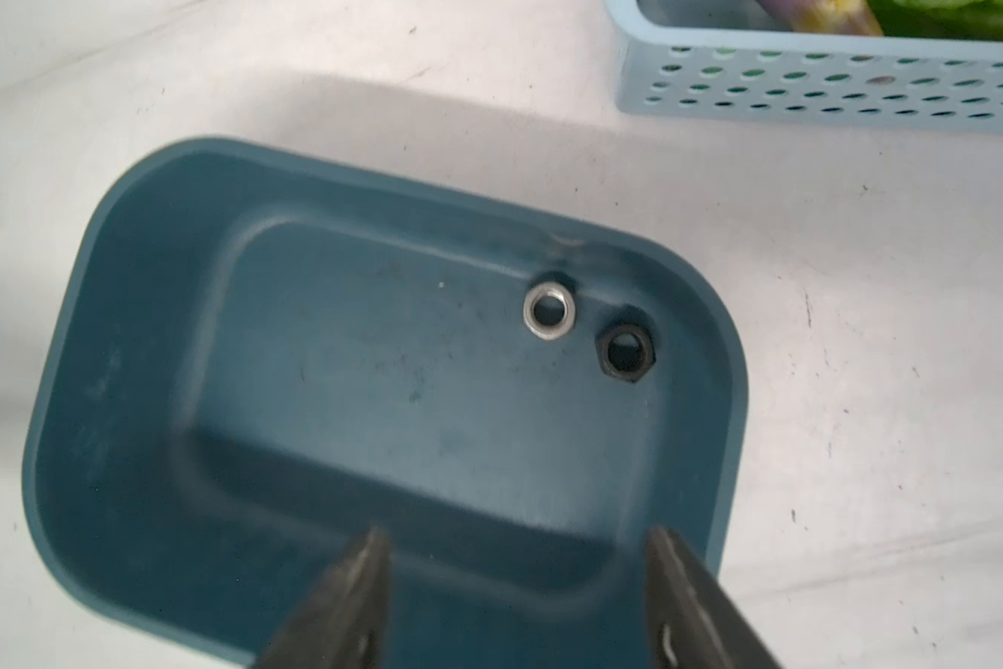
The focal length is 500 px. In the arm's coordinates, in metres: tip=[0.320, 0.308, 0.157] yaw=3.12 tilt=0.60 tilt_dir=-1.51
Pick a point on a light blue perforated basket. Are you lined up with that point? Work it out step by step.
Light blue perforated basket: pixel (708, 55)
Going straight down, the gripper lands at: (537, 430)
Gap right in the image ≈ 0.060 m
Gap up in the image ≈ 0.129 m
Image right, in the arm's axes = (cos(yaw), sin(yaw)) = (cos(3.12), sin(3.12)) = (-1.000, 0.022)
Image up, in the arm's axes = (-sin(yaw), cos(yaw)) = (-0.022, -1.000)
Move = gap right × image right + gap up × image up = 0.060 × (-1.000, 0.022) + 0.129 × (-0.022, -1.000) = (-0.063, -0.128) m
New position = tip + move = (0.320, 0.308) + (-0.063, -0.128) = (0.257, 0.180) m
Length of the move = √((-0.063)² + (-0.128)²) = 0.143 m
Lined up (within 0.02 m)? 0.143 ≥ 0.02, so no
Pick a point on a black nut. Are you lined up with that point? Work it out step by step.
Black nut: pixel (623, 346)
Going straight down, the gripper lands at: (537, 430)
Gap right in the image ≈ 0.039 m
Gap up in the image ≈ 0.037 m
Image right, in the arm's axes = (cos(yaw), sin(yaw)) = (cos(3.12), sin(3.12)) = (-1.000, 0.022)
Image up, in the arm's axes = (-sin(yaw), cos(yaw)) = (-0.022, -1.000)
Move = gap right × image right + gap up × image up = 0.039 × (-1.000, 0.022) + 0.037 × (-0.022, -1.000) = (-0.040, -0.036) m
New position = tip + move = (0.320, 0.308) + (-0.040, -0.036) = (0.280, 0.272) m
Length of the move = √((-0.040)² + (-0.036)²) = 0.054 m
Lined up (within 0.02 m)? 0.054 ≥ 0.02, so no
